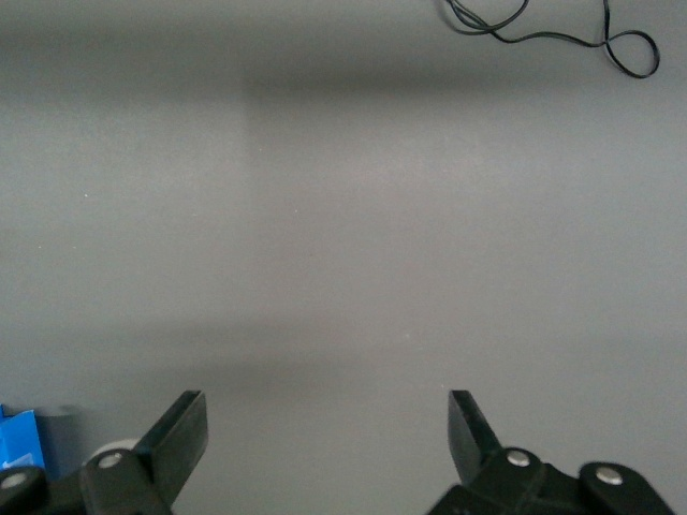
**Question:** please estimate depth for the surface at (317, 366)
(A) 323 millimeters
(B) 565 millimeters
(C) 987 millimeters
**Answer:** (B)

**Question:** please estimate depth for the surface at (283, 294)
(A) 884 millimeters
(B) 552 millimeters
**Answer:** (B)

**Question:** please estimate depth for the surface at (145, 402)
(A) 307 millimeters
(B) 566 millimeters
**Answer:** (B)

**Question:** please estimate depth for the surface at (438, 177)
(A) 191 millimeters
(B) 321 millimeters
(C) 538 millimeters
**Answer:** (C)

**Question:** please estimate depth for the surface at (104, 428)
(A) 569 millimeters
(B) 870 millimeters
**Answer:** (A)

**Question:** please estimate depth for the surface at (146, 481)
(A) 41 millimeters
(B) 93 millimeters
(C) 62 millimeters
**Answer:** (B)

